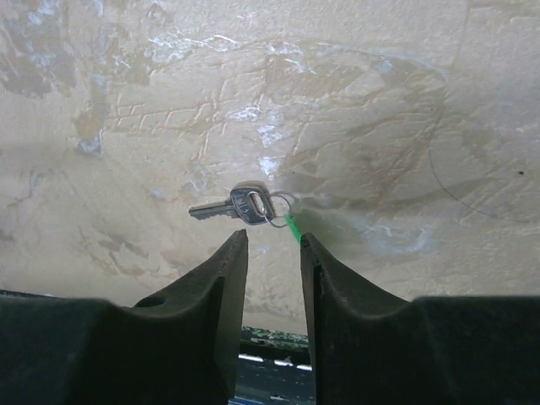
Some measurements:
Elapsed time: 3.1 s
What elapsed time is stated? The stated elapsed time is 3.1 s.
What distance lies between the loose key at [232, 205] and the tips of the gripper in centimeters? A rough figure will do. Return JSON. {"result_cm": 4}
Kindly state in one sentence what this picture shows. The picture shows a gripper positioned near a key with a green attachment on a worn, pale surface.
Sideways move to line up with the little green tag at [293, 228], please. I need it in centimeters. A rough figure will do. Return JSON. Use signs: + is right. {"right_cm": 1}
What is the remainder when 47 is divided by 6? The remainder is 5.
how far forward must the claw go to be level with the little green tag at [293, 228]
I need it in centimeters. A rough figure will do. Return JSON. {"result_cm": 2}
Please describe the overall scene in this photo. A key on a metal ring with a green attachment lies on a worn, scuffed beige surface. Two dark gripper fingers reach in from the bottom of the view, close to the key. A darker strip is visible beyond the edge of the surface at the bottom.
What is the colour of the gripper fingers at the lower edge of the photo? The gripper fingers are black.
